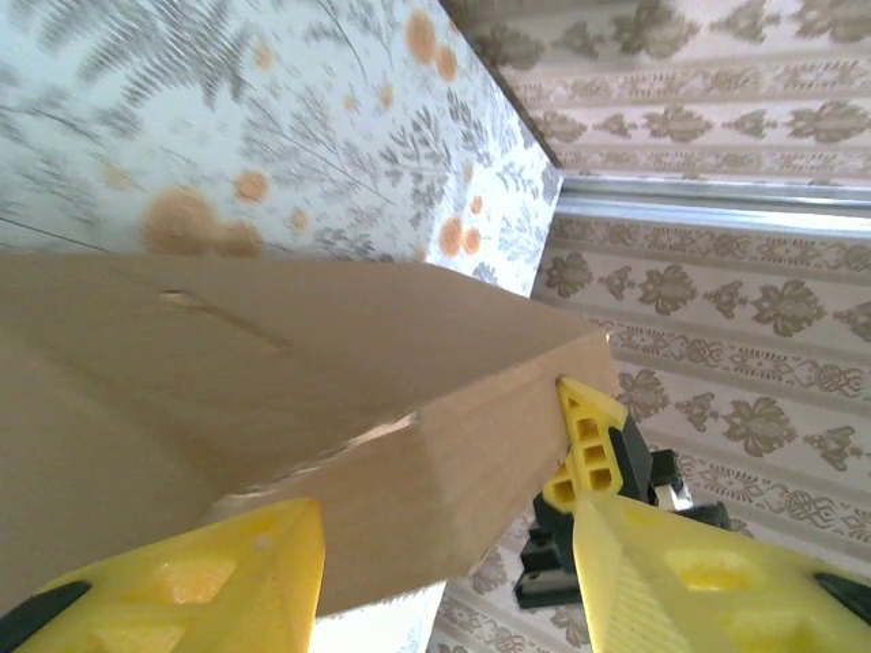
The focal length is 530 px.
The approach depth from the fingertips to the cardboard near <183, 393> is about 4.7 centimeters.
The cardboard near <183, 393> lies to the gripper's left.
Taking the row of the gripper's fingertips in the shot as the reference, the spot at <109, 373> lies above it.
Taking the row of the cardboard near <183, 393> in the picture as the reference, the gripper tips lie below it.
